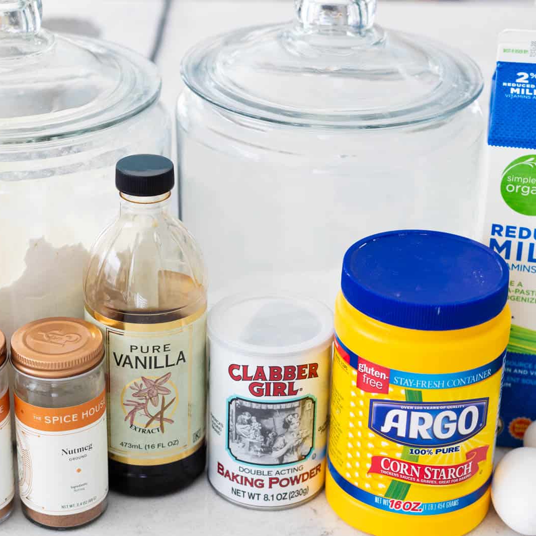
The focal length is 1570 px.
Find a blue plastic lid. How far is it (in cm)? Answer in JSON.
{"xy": [425, 280], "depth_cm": 80.4}
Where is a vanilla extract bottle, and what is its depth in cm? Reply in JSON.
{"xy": [149, 335], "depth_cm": 82.5}
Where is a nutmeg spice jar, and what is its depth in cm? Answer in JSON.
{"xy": [60, 421], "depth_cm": 80.9}
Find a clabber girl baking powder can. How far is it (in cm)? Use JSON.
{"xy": [268, 400], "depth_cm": 83.8}
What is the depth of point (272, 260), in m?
0.968
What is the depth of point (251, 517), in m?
0.860
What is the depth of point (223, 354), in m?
0.834
